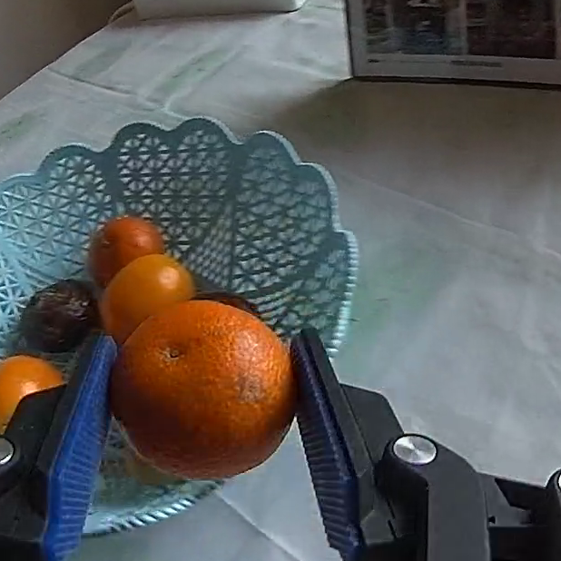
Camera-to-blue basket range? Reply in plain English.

Somewhere near 0.271 m.

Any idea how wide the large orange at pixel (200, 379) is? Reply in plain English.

0.037 m or so.

